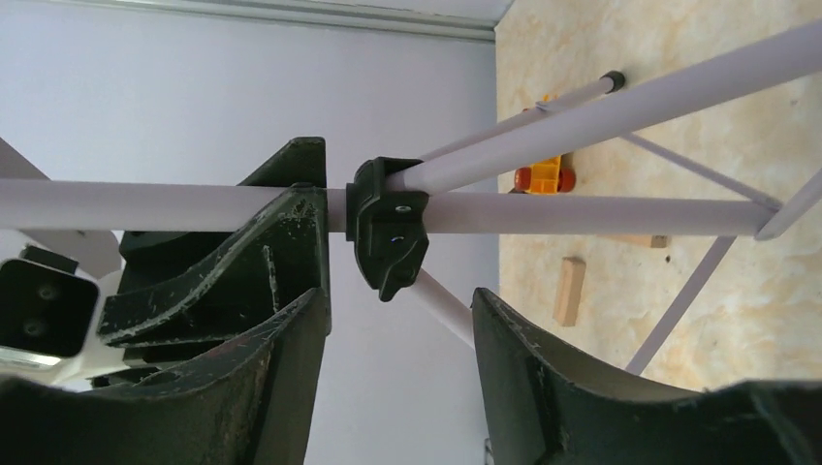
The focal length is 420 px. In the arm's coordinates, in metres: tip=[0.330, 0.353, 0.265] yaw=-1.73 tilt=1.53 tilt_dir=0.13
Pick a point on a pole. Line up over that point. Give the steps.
Pole: pixel (783, 57)
Where the gripper would land: right of the image
Offset right in the image ≈ 0.080 m (measured parallel to the ground, though from here the point appears left of the landing spot)
Offset up in the image ≈ 0.046 m
Image right, in the arm's axes = (cos(yaw), sin(yaw)) = (cos(-1.73), sin(-1.73)) = (-0.159, -0.987)
Image up, in the arm's axes = (-sin(yaw), cos(yaw)) = (0.987, -0.159)
Move = offset right × image right + offset up × image up = 0.080 × (-0.159, -0.987) + 0.046 × (0.987, -0.159) = (0.033, -0.086) m
New position = tip + move = (0.330, 0.353) + (0.033, -0.086) = (0.363, 0.267) m
Distance to move = √(0.033² + (-0.086)²) = 0.092 m
Already lined up (within 0.02 m)? 0.092 ≥ 0.02, so no
